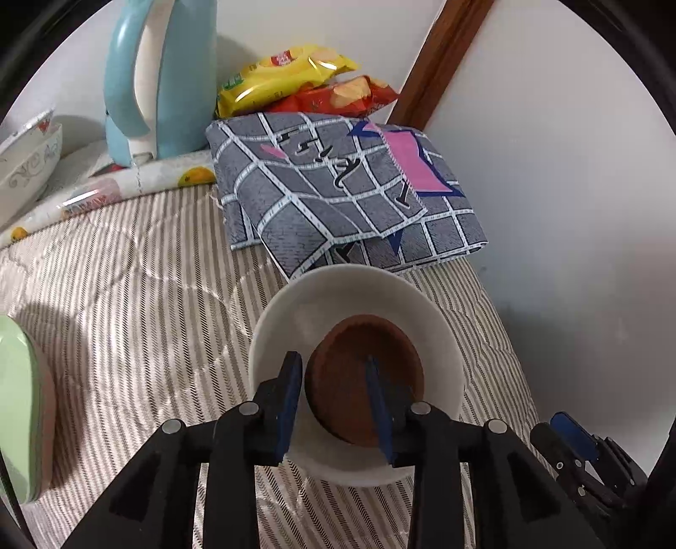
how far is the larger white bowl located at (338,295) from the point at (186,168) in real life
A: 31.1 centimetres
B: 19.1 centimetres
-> B
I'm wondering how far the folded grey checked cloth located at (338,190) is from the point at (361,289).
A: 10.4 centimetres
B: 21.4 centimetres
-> A
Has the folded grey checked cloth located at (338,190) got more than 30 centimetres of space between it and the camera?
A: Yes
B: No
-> B
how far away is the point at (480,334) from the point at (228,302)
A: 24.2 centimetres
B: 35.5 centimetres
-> A
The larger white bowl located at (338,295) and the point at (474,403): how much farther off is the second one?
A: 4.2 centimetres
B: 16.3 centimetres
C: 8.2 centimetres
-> A
